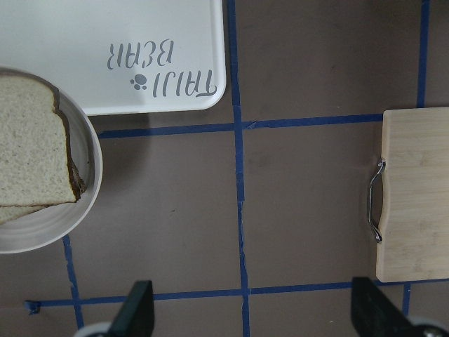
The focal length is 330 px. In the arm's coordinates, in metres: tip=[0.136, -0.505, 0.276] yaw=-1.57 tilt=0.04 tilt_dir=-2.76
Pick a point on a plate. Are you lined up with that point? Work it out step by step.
Plate: at (35, 231)
Going straight down, the gripper lands at: (232, 180)
Error right in the image ≈ -0.252 m
Error up in the image ≈ -0.053 m
Image right, in the arm's axes = (cos(yaw), sin(yaw)) = (cos(-1.57), sin(-1.57)) = (0.001, -1.000)
Image up, in the arm's axes = (-sin(yaw), cos(yaw)) = (1.000, 0.001)
Move = error right · image right + error up · image up = -0.252 · (0.001, -1.000) + (-0.053) · (1.000, 0.001) = (-0.053, 0.252) m
New position = tip + move = (0.136, -0.505) + (-0.053, 0.252) = (0.083, -0.253) m
Distance to move = √((-0.053)² + 0.252²) = 0.258 m
Lined up (within 0.02 m)? 0.258 ≥ 0.02, so no
